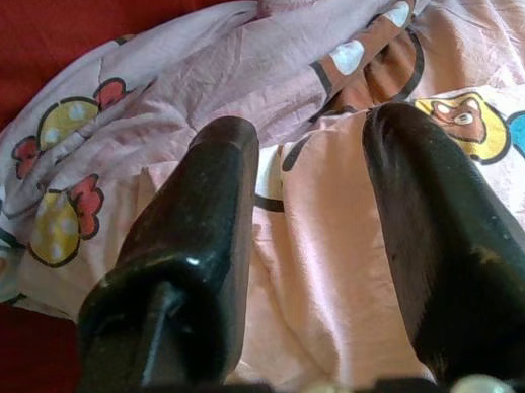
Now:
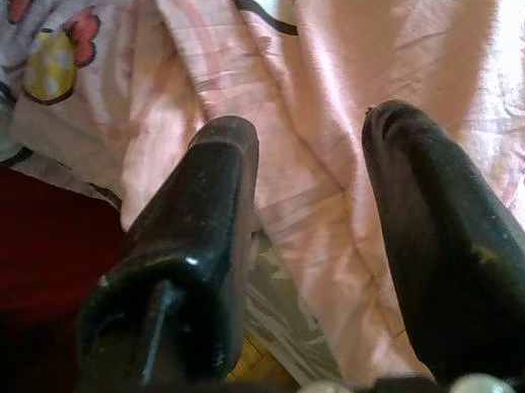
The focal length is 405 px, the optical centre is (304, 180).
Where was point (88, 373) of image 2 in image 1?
on the gripper
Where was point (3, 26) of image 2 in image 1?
[11, 182]
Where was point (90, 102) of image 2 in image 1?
[93, 271]
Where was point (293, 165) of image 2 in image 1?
[281, 351]
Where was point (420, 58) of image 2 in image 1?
hidden
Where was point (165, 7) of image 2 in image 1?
hidden
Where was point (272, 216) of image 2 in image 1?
out of view
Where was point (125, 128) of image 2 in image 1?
hidden
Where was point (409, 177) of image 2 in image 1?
on the gripper
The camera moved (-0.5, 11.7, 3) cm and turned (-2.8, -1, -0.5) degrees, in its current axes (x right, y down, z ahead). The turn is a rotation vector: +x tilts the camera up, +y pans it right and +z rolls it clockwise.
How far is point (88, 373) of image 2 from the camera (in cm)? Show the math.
Same point in image 1: it moves with the camera, so can't triangulate
Estimated depth ≈ 6.3 cm
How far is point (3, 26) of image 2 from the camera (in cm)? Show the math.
Same point in image 1: (11, 182)
Lens distortion: small
With the camera's turn undone = (11, 182) rotated by (2.8, 1, 0.5) degrees = (21, 160)
Parallax in y = 160 - 26 = 134 px
Pixels from centre = 160 - 180 = -20 px
Depth = (focal length × move down - pixels from centre × move ahead) / parallax = (405 × 11.7 - (-20) × 3) / 134 = (4738.5 - (-60)) / 134 = 4798.5 / 134 = 35.8 cm
